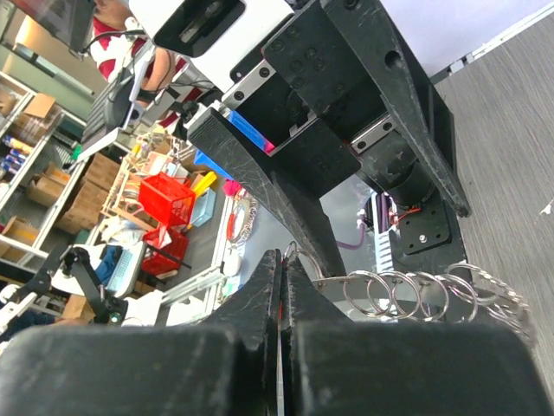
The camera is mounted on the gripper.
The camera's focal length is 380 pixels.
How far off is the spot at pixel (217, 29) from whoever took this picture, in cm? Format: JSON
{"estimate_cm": 19.6}
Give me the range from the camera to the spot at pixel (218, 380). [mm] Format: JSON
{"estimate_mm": 34}
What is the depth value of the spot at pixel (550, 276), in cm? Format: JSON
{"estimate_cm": 38.0}
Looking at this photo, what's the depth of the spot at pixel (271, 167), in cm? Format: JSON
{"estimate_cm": 21.6}
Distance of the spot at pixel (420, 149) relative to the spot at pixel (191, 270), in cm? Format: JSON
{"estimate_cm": 280.8}
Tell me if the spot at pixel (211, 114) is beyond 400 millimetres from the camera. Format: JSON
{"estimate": false}
